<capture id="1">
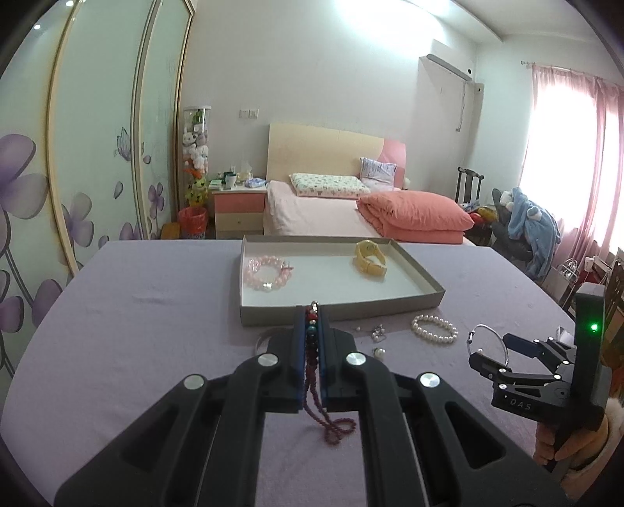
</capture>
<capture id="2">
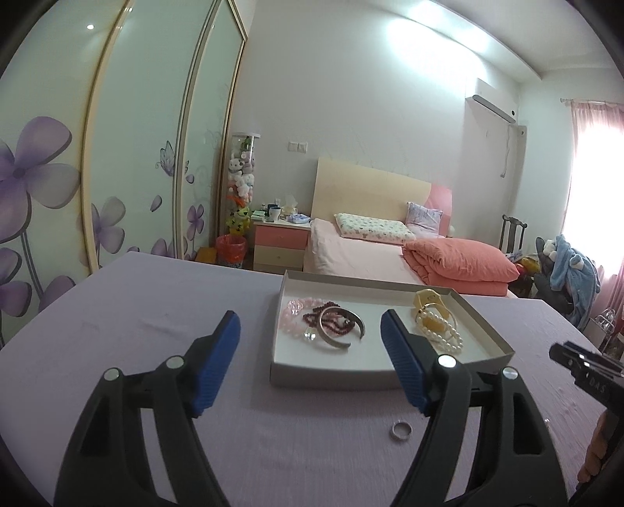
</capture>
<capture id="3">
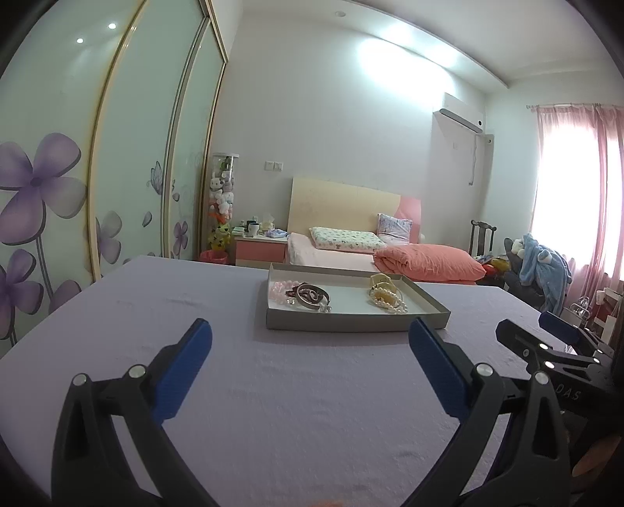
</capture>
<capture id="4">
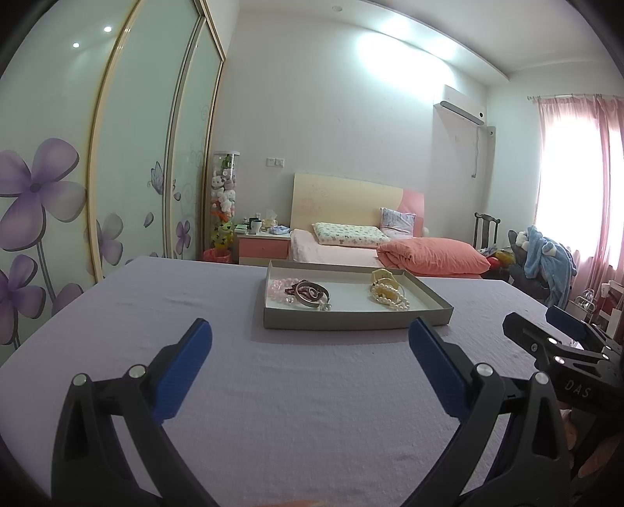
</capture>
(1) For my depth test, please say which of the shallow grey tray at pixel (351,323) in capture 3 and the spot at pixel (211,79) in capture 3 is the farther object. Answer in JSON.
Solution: {"answer": "spot at pixel (211,79) in capture 3"}
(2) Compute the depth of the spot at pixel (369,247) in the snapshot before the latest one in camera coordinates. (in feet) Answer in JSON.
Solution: {"answer_ft": 6.7}
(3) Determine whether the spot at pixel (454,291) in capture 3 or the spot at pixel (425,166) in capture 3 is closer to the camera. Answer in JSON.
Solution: {"answer": "spot at pixel (454,291) in capture 3"}
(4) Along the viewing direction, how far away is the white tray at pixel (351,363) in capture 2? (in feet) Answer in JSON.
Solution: {"answer_ft": 0.8}
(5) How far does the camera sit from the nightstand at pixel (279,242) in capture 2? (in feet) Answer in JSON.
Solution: {"answer_ft": 6.5}
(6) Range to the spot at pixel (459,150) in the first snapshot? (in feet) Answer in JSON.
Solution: {"answer_ft": 8.4}
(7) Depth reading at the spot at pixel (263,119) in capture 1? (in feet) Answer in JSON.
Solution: {"answer_ft": 6.4}
